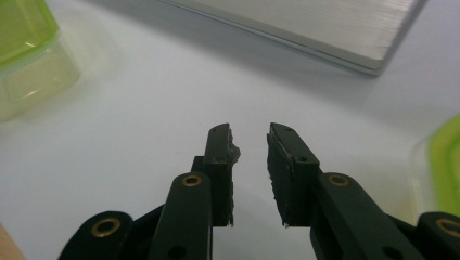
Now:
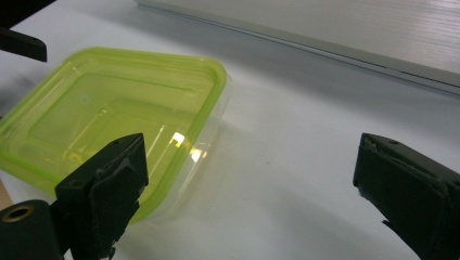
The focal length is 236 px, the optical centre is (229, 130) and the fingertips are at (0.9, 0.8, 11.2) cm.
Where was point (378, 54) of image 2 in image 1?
[299, 35]
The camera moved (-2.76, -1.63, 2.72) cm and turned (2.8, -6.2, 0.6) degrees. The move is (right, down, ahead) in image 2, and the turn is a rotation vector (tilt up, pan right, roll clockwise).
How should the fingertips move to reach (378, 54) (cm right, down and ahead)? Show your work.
In image 1: (299, 35)
Lens distortion: small
Corrected for the turn = (299, 35) rotated by (-2.8, 6.2, -0.6) degrees = (325, 44)
Disparity in x = 325 − 378 = -53 px
Pixels from centre = 325 − 229 = 96 px
Depth = (focal length × move right − pixels from centre × move ahead) ÷ disparity = (236 × (-2.76) − 96 × 2.72) ÷ (-53) = (-651.36 − 261.12) ÷ (-53) = -912.48 ÷ (-53) = 17.2 cm
Right of the camera ≈ 11.0 cm
Down from the camera ≈ -5.6 cm
From the fingertips = (right, down, depth) − fingertips = (11.0, -5.6, 17.2) − (0.9, 0.8, 11.2) = (10.1, -6.4, 6.0) cm
Between the fingers? no
